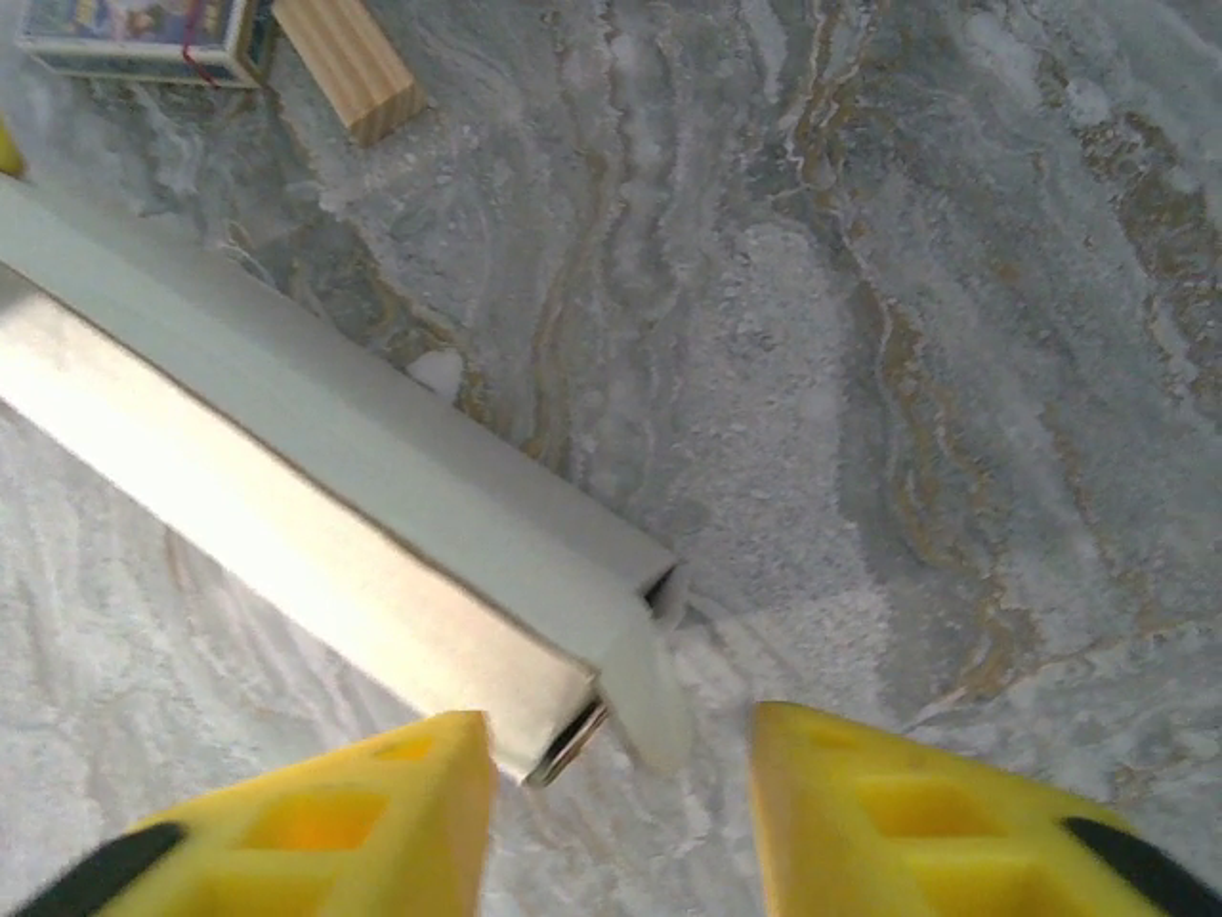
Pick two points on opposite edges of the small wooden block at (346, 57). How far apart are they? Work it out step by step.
Actual size ≈ 2.9 cm
Edge pixels: (313, 79), (382, 35)
Size in the image = √((382 − 313)² + (79 − 35)²) = 82 px
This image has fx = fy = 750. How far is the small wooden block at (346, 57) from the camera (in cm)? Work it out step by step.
Depth = focal length × actual size ÷ size in the image = 750 × 2.9 ÷ 82 = 26.5 cm
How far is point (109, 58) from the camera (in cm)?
27.1
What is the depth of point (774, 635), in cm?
23.3
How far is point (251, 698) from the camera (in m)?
0.249
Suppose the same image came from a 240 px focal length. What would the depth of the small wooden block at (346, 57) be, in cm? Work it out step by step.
Depth = focal length × actual size ÷ size in the image = 240 × 2.9 ÷ 82 = 8.5 cm
